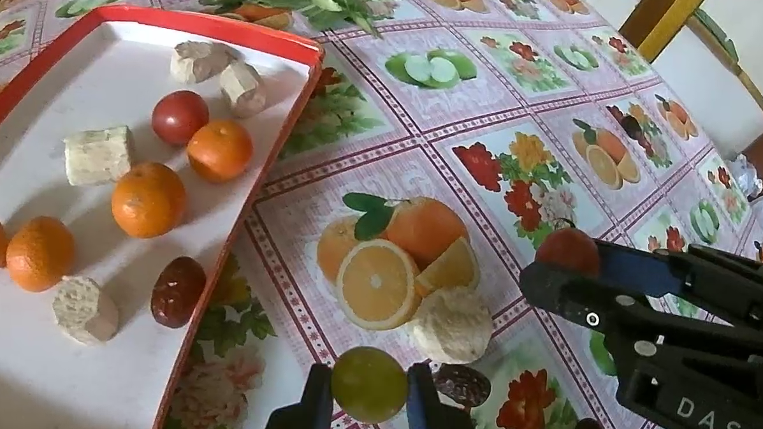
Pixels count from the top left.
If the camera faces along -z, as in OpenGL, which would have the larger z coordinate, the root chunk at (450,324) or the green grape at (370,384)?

The green grape

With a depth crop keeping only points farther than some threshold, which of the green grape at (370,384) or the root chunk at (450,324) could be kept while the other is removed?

The root chunk

